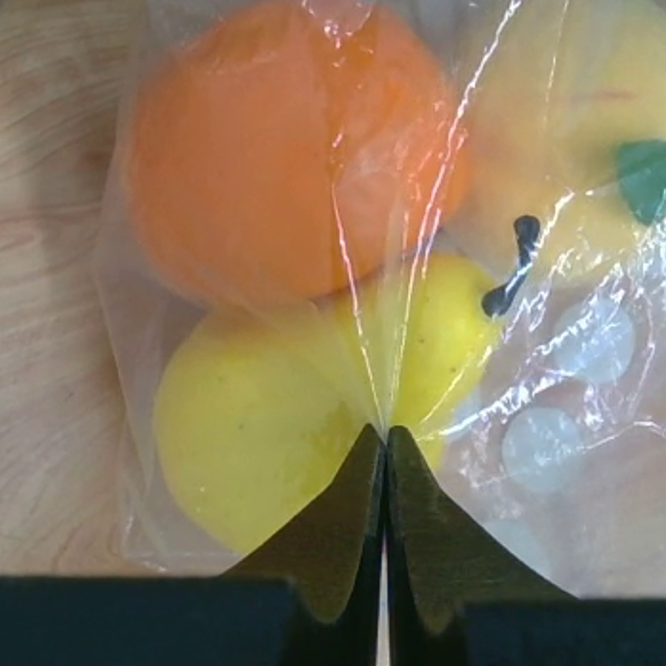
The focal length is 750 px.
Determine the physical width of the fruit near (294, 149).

roughly 7.6 centimetres

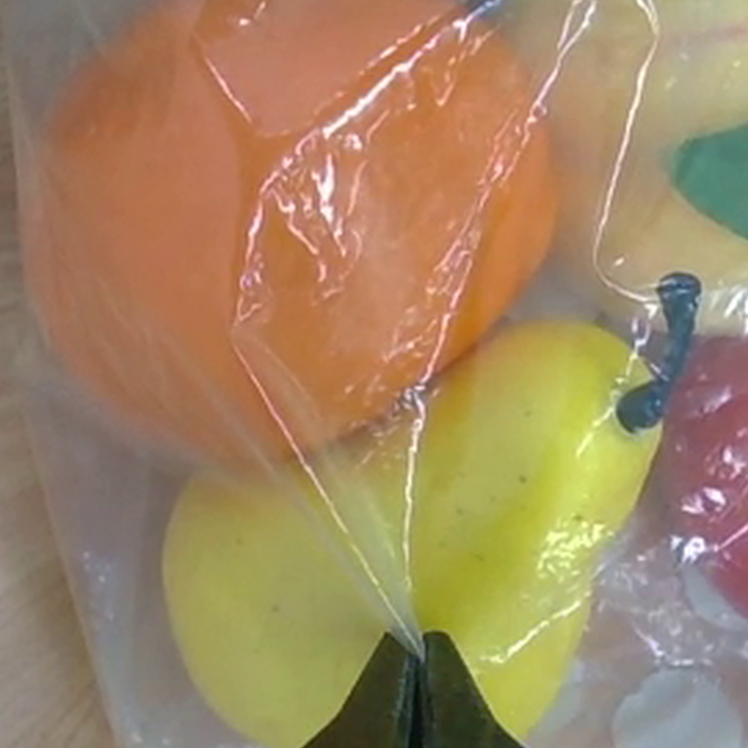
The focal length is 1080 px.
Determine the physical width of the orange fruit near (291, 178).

roughly 7.2 centimetres

